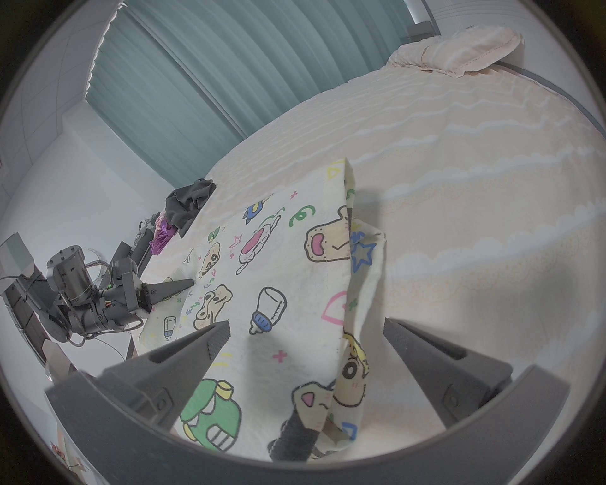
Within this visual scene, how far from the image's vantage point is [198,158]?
1.65 m

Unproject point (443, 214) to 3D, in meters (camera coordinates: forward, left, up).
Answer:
(0.098, -0.106, 0.021)

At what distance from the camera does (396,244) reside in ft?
0.36

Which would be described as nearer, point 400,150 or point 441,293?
point 441,293

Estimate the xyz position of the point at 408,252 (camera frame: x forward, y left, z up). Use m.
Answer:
(0.102, -0.073, -0.006)

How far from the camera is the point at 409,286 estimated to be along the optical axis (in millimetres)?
90

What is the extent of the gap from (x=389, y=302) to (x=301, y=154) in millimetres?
294

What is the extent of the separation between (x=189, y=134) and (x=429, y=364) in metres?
2.24

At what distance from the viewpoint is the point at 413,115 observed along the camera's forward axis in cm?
18.1

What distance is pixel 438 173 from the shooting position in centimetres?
11.5

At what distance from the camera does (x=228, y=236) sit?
18.1cm

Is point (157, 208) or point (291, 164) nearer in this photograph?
point (291, 164)

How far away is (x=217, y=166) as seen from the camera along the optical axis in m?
1.09

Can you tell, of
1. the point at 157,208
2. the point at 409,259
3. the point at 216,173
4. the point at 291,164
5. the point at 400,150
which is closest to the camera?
the point at 409,259

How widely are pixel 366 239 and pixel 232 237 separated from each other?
0.447 ft

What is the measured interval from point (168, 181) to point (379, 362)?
3000mm

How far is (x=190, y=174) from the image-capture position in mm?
1852

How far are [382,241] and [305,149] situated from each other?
270 millimetres

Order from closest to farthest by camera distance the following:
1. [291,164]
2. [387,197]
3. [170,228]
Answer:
[387,197] → [291,164] → [170,228]

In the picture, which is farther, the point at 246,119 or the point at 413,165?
the point at 246,119

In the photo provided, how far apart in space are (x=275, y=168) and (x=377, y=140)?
21.2 centimetres

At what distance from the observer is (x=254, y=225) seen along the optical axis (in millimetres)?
154

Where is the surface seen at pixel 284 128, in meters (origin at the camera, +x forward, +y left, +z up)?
(0.567, 0.071, 0.453)
